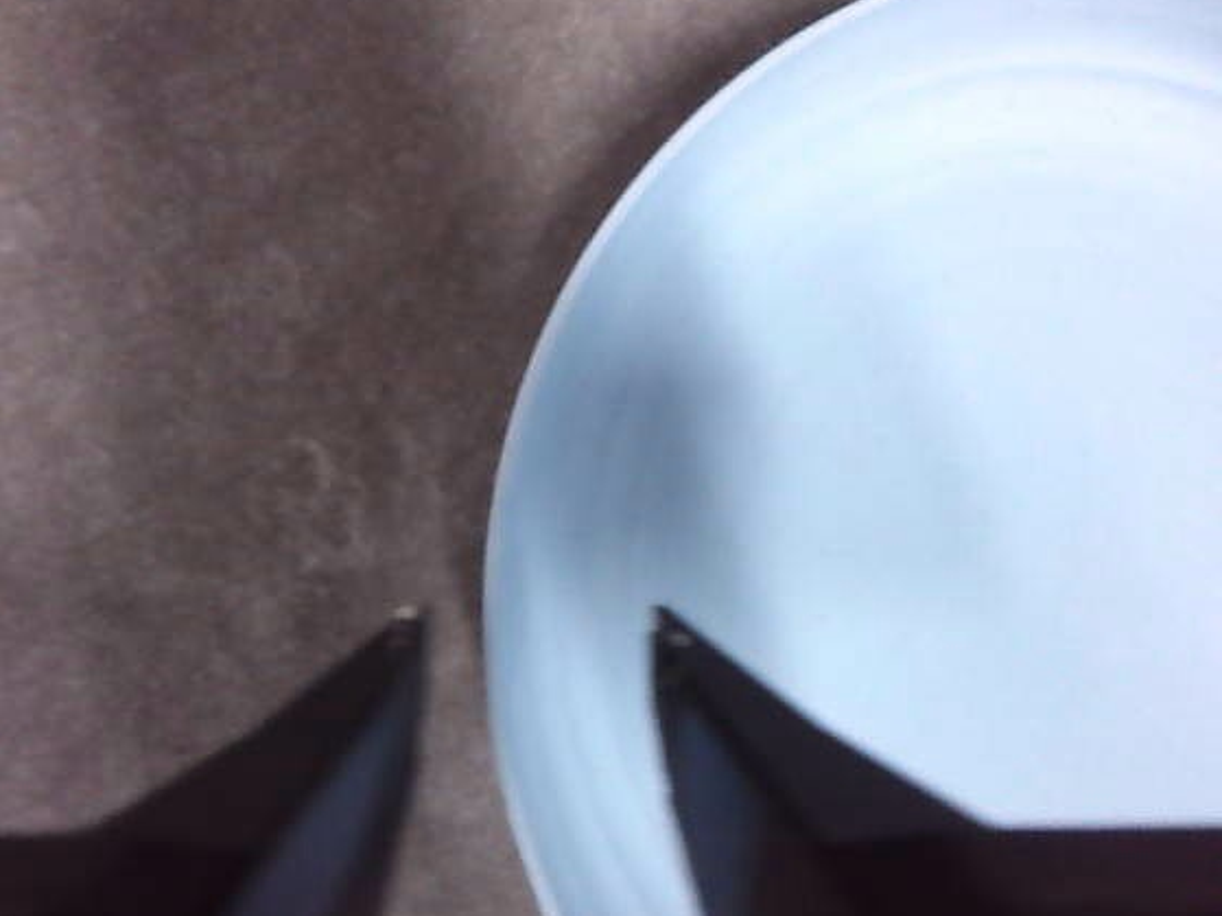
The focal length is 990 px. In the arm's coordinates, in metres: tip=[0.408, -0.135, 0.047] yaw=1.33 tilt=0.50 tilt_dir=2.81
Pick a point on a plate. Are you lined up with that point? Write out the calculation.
Plate: at (868, 405)
Spot straight below the gripper: (531, 632)
Error right in the picture ≈ 0.059 m
Error up in the picture ≈ 0.037 m
Picture right, in the arm's axes = (cos(yaw), sin(yaw)) = (cos(1.33), sin(1.33)) = (0.238, 0.971)
Picture up, in the arm's axes = (-sin(yaw), cos(yaw)) = (-0.971, 0.238)
Move = error right × picture right + error up × picture up = 0.059 × (0.238, 0.971) + 0.037 × (-0.971, 0.238) = (-0.022, 0.066) m
New position = tip + move = (0.408, -0.135) + (-0.022, 0.066) = (0.386, -0.069) m
Length of the move = √((-0.022)² + 0.066²) = 0.070 m
Lined up (within 0.02 m)? 0.070 ≥ 0.02, so no
